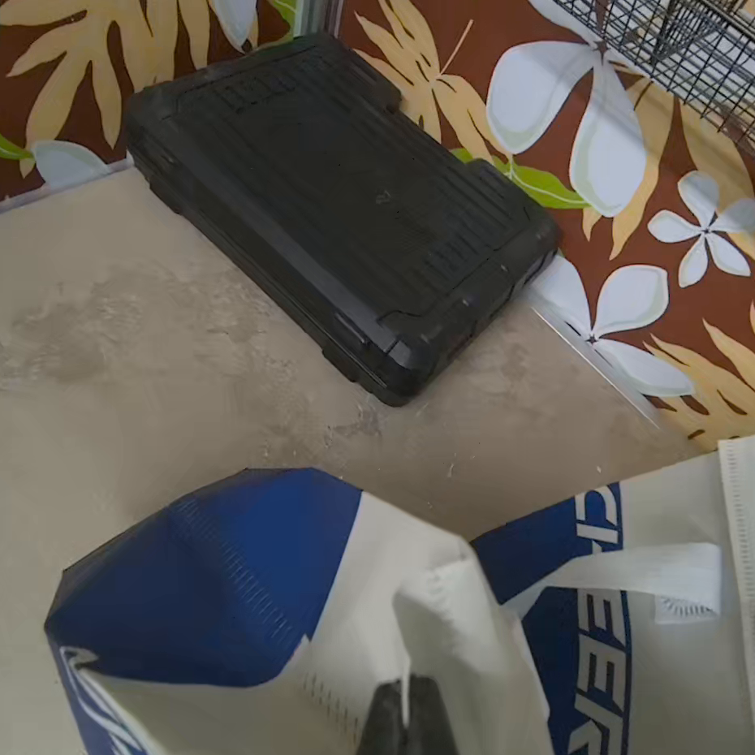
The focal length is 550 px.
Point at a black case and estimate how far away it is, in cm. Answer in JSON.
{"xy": [388, 239], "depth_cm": 49.0}
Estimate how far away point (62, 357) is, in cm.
43.8
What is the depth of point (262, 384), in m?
0.47
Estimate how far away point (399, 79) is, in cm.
63.9
